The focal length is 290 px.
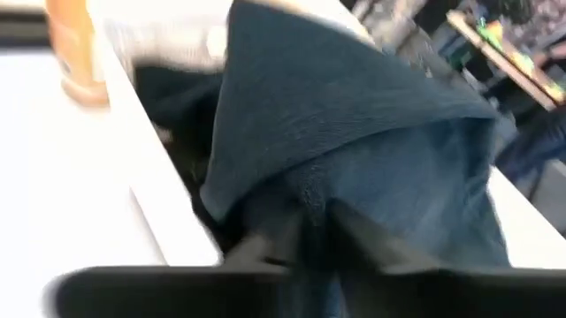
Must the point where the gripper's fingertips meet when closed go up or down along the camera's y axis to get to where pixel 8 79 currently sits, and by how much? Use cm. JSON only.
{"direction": "up", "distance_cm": 13.6}

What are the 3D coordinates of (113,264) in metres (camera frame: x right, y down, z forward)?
(-0.203, 0.124, 0.337)

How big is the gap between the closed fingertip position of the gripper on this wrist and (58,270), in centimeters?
34.4

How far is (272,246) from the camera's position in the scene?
0.066 meters

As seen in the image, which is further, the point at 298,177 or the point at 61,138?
the point at 61,138

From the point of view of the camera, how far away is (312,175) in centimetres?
10.3

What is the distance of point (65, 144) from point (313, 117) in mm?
425

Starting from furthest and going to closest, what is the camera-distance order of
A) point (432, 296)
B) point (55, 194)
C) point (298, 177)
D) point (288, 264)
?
point (55, 194) > point (298, 177) > point (288, 264) > point (432, 296)

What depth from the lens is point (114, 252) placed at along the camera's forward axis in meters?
0.345

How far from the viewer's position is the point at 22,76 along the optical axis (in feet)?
1.387

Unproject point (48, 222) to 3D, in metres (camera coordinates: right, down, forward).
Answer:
(-0.278, 0.073, 0.333)

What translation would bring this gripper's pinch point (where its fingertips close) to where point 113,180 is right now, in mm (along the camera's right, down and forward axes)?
(-248, 10, 286)

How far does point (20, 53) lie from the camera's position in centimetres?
44.3

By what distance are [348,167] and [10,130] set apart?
1.545 ft

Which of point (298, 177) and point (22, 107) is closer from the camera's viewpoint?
point (298, 177)

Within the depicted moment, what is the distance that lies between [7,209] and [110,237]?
0.367 ft

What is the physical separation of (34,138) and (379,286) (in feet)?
1.592

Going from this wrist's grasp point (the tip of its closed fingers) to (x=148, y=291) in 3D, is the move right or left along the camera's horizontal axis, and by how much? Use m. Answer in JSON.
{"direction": "left", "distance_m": 0.027}

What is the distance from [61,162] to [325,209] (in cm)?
41.9

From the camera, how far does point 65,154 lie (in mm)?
387

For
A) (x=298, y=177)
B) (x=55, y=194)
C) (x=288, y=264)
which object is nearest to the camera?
(x=288, y=264)

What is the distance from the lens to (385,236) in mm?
72

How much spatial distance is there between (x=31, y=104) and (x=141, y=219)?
0.235m

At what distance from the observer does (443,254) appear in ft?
0.440

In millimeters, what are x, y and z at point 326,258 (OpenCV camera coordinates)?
(15, 33, 96)

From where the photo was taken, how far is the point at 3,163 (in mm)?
348
